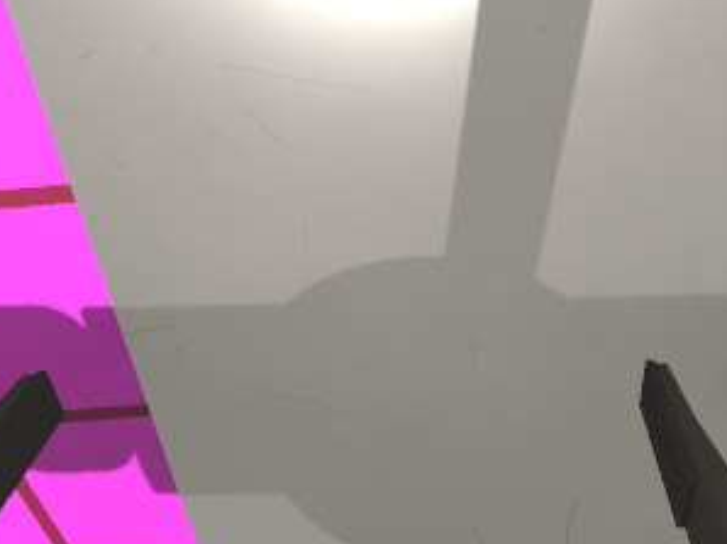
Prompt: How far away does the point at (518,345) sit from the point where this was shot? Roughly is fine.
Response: 136mm

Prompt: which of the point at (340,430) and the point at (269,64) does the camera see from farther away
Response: the point at (340,430)

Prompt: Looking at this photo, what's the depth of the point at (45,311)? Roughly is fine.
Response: 144mm

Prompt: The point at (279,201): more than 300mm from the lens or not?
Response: no

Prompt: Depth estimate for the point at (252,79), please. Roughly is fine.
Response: 110mm

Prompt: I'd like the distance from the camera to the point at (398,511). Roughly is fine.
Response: 170mm

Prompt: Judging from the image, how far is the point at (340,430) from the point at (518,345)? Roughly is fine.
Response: 45mm

